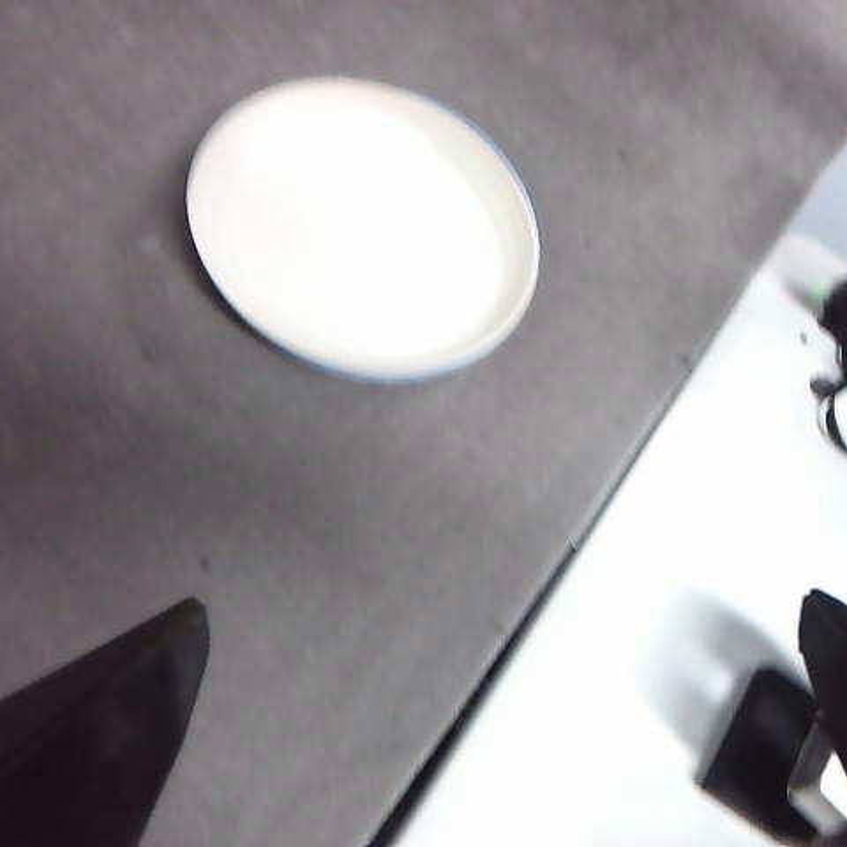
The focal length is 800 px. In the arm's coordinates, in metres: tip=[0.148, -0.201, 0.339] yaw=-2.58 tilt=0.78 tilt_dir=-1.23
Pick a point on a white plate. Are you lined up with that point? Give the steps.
White plate: pixel (364, 223)
Spot straight below the gripper: (377, 717)
Offset right in the image ≈ -0.027 m
Offset up in the image ≈ 0.288 m
Image right, in the arm's axes = (cos(yaw), sin(yaw)) = (cos(-2.58), sin(-2.58)) = (-0.846, -0.533)
Image up, in the arm's axes = (-sin(yaw), cos(yaw)) = (0.533, -0.846)
Move = offset right × image right + offset up × image up = -0.027 × (-0.846, -0.533) + 0.288 × (0.533, -0.846) = (0.176, -0.229) m
New position = tip + move = (0.148, -0.201) + (0.176, -0.229) = (0.324, -0.430) m
Distance to move = √(0.176² + (-0.229)²) = 0.289 m
Lined up (within 0.02 m)? 0.289 ≥ 0.02, so no
